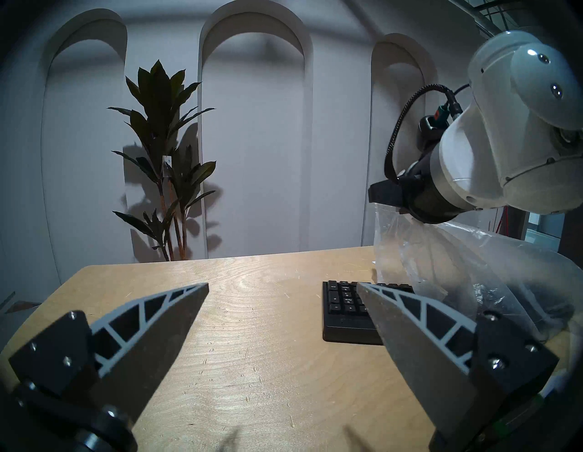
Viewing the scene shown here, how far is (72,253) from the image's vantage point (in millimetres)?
1468

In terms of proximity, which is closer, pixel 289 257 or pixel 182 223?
pixel 289 257

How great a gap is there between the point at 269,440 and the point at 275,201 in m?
1.720

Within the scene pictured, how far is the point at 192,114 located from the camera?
4.457 feet

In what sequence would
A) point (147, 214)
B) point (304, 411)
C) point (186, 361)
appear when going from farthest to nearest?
point (147, 214) > point (186, 361) > point (304, 411)

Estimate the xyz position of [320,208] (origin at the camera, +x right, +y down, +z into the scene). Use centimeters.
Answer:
(26.5, -12.4, 174.2)

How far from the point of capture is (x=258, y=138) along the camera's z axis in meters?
1.684

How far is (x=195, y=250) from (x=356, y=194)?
1.327 m

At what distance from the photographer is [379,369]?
21.8cm

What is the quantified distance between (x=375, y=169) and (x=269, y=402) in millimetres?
2108

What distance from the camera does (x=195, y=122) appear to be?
4.512 feet

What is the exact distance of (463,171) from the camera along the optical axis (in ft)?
0.509

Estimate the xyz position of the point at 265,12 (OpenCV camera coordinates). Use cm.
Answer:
(-16.2, -160.5, 142.4)

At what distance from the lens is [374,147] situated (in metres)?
1.952

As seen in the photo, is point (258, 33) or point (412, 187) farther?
point (258, 33)

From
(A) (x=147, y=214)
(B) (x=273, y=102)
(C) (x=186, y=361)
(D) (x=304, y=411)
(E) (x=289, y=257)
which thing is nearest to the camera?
(D) (x=304, y=411)

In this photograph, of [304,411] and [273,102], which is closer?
[304,411]

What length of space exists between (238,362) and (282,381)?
5.5 centimetres

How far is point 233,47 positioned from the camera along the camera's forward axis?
147.9 cm

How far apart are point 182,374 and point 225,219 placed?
161.9 centimetres

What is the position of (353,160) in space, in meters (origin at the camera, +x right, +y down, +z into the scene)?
(0.527, -0.502, 1.722)

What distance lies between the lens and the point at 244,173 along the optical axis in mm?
1720

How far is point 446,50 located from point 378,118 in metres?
1.059
